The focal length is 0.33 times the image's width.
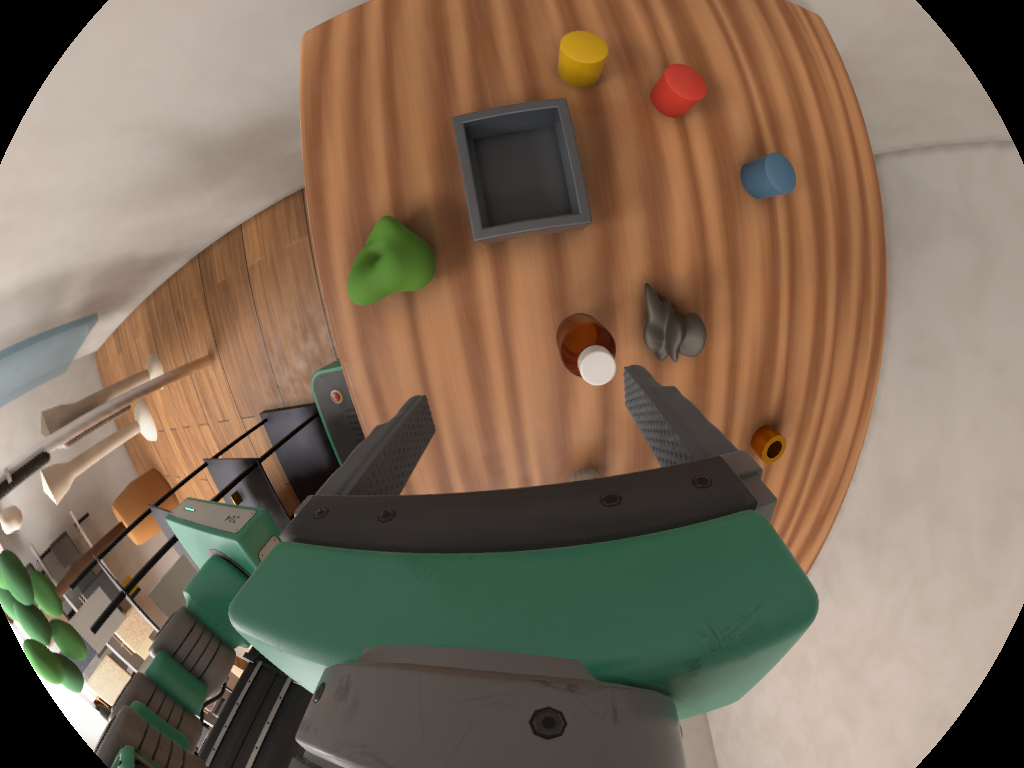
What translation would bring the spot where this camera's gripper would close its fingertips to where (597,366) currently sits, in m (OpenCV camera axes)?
(0.052, -0.021, 0.042)

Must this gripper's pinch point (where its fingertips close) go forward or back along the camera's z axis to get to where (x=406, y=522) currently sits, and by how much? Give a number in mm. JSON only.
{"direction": "back", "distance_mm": 118}

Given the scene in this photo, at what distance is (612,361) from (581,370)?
0.023 m

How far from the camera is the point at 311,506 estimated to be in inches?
3.01

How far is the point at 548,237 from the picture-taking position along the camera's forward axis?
0.300 metres

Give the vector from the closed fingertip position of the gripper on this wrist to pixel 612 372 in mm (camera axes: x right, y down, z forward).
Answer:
(63, -17, 43)

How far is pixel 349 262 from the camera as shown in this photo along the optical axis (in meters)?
0.320

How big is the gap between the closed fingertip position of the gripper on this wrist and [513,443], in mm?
202

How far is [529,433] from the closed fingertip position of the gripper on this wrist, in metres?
0.193

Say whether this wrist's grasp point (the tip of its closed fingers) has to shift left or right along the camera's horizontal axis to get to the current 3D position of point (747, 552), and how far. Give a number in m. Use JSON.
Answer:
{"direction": "right", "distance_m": 0.031}

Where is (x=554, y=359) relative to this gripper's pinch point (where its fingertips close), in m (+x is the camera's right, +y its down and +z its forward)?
(0.036, -0.034, 0.156)

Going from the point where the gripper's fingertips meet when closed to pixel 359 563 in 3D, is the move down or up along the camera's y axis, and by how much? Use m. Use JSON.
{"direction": "down", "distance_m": 0.026}

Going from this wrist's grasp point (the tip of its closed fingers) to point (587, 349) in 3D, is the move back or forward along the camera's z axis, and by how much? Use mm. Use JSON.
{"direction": "forward", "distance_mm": 50}

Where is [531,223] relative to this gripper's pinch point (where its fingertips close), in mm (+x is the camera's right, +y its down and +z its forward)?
(8, -140, 67)

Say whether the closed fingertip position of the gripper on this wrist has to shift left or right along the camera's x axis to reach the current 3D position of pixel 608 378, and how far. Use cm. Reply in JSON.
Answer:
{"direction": "right", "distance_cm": 6.0}

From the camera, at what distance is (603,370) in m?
0.228

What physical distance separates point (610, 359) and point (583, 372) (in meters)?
0.021

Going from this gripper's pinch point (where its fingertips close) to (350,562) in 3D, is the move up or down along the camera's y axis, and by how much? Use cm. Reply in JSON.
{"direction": "down", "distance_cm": 2.7}

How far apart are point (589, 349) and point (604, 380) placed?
24mm

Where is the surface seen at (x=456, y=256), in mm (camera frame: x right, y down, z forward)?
(-55, -126, 313)
